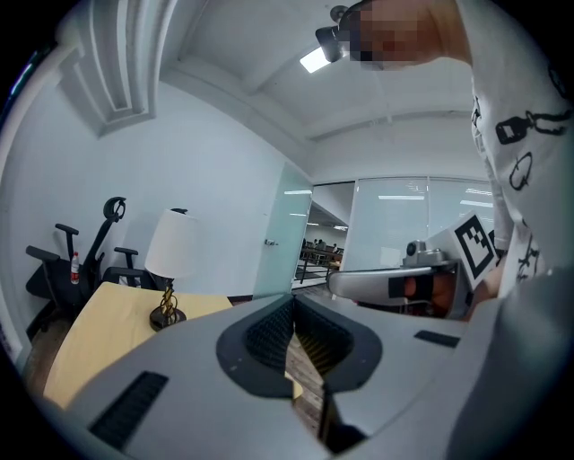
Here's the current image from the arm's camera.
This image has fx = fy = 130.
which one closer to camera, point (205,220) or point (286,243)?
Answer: Point (205,220)
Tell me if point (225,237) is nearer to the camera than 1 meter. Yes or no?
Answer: No
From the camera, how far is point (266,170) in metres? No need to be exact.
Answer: 1.9 meters
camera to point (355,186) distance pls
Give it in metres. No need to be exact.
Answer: 2.0 meters
